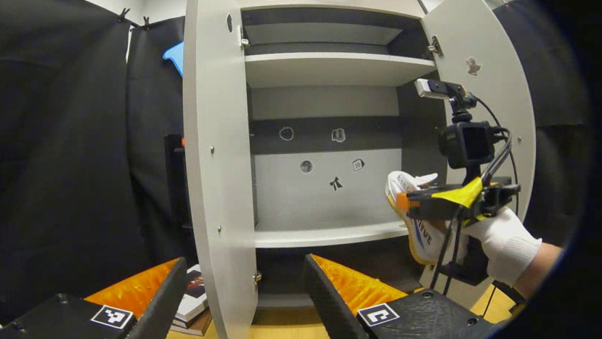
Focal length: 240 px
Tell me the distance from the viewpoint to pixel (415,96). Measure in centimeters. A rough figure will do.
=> ~56 cm
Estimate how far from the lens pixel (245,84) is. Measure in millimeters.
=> ~401 mm
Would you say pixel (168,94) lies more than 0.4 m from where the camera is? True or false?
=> True
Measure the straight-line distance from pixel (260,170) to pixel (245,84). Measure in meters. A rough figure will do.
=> ~0.31 m
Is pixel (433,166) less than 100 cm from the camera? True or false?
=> True
